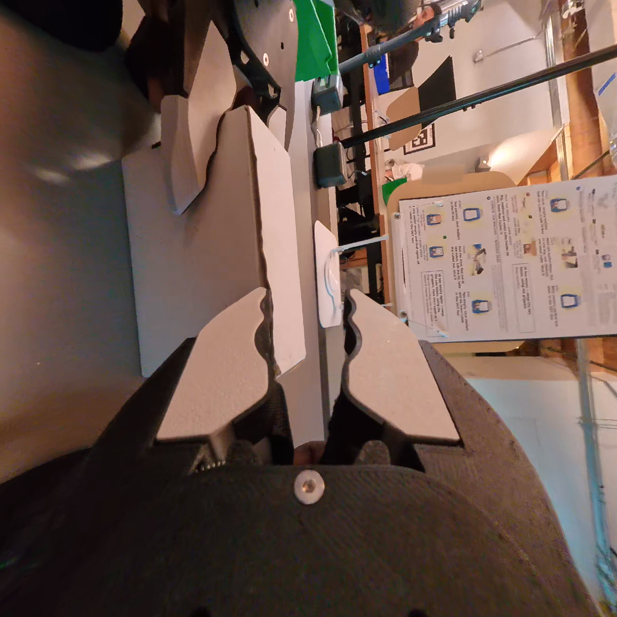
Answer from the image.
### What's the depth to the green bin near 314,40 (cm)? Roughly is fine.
about 31 cm

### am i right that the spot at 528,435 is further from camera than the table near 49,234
yes

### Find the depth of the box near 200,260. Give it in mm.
about 160 mm

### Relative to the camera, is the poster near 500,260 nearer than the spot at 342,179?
yes

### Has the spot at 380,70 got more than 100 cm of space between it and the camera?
yes

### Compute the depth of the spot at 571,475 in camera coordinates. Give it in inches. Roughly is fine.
about 140 in

